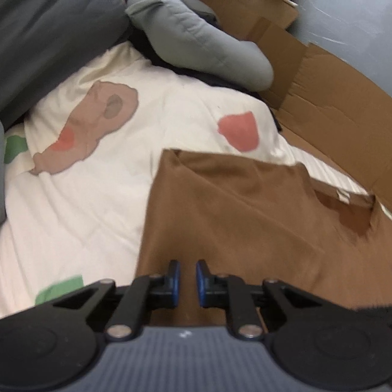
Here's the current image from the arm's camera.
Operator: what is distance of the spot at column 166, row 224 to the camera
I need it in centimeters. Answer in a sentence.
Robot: The camera is 16.8 centimetres from the spot at column 166, row 224.
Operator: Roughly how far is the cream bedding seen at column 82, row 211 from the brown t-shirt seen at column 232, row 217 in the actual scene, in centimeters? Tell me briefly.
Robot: Roughly 12.9 centimetres in a straight line.
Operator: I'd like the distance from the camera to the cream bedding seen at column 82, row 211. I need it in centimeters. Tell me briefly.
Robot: Around 16.5 centimetres.
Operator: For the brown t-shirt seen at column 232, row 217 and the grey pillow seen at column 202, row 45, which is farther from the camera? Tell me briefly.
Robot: The grey pillow, by depth.
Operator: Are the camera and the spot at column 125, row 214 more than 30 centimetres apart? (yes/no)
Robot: no
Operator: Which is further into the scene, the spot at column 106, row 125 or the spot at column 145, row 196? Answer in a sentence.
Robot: The spot at column 106, row 125 is deeper.
